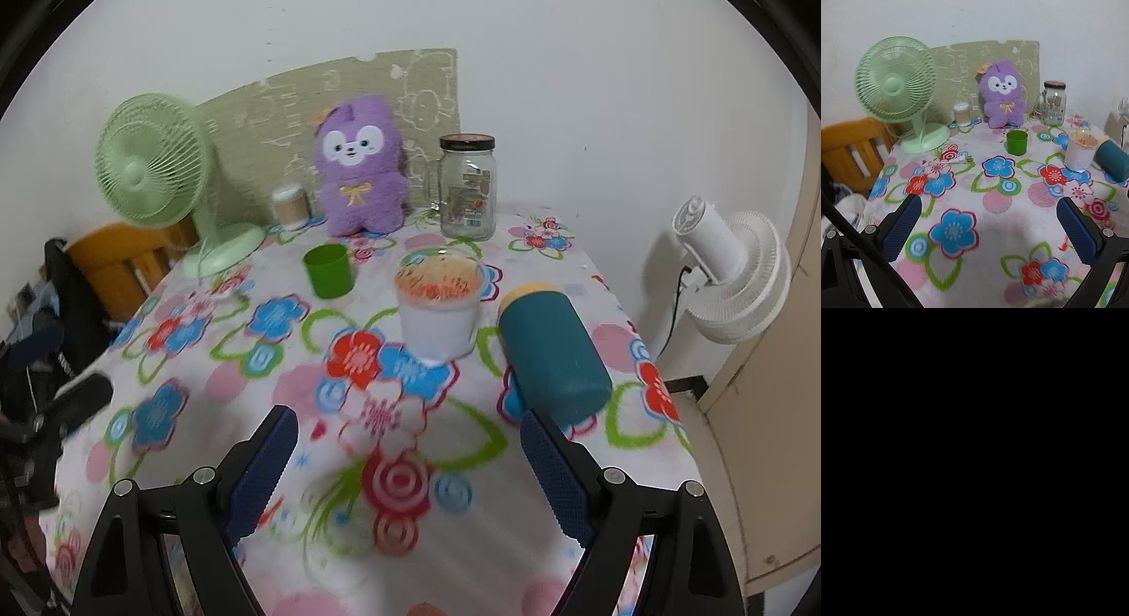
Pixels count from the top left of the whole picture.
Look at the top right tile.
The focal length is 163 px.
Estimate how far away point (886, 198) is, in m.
0.301
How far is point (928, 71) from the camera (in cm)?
32.4
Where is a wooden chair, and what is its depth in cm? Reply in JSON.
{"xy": [849, 150], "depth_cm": 54.7}
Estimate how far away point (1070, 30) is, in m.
0.448
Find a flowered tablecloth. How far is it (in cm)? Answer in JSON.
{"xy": [1002, 202], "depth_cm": 28.2}
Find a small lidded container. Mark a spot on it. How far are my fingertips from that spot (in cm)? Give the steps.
Where the fingertips would meet: at (987, 191), depth: about 13.1 cm
Small lidded container: at (962, 114), depth: about 53.6 cm
Ahead = object depth - fingertip depth = 53.6 - 13.1 = 40.5 cm
Right of the fingertips: about -8.7 cm
Down from the fingertips: about -15.2 cm
Distance = sqrt(ahead^2 + right^2 + down^2) = sqrt(40.5^2 + (-8.7)^2 + (-15.2)^2) = 44.1 cm
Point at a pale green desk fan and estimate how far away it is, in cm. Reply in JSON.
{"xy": [899, 92], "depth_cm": 30.7}
